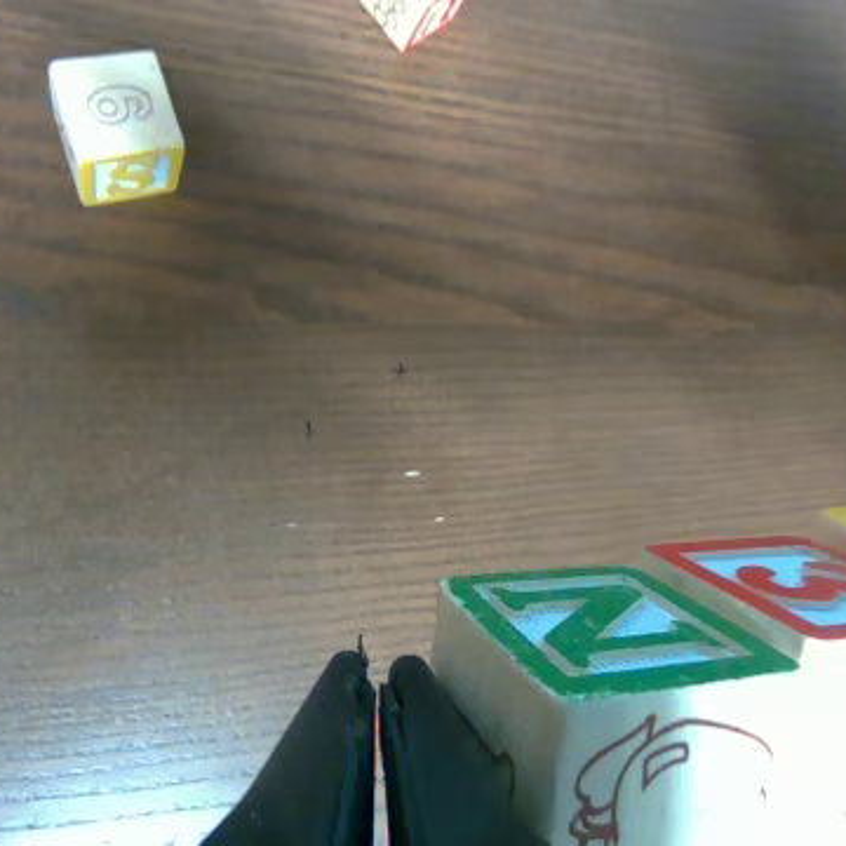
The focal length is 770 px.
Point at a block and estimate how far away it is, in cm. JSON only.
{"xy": [109, 92], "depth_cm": 21.3}
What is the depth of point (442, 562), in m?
0.26
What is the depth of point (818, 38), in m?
0.37
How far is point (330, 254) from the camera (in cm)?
26.0
